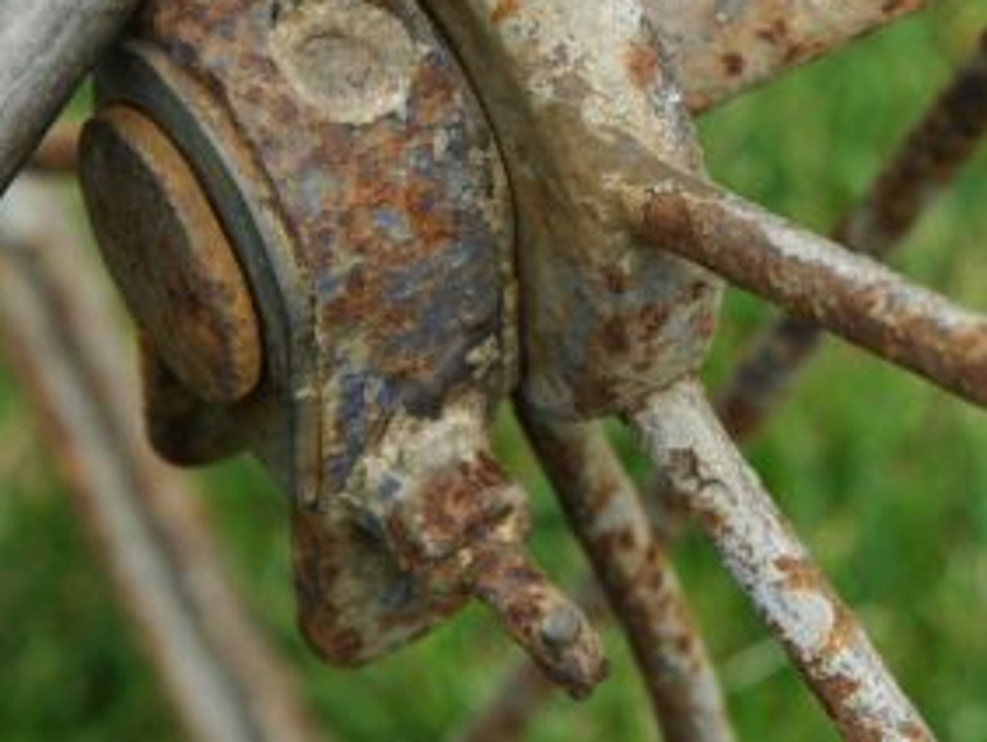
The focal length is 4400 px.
i need the depth for the axle nut near (169, 257)
I need it in m. Tell me briefly. 0.562 m from the camera.
How far off is pixel (463, 491) from the axle nut near (169, 257)? I need it in m. Tell me briefly. Best guess: 0.049 m.
What's the depth to pixel (768, 43)? I need it in m. Tell me briefly. Roughly 0.593 m.
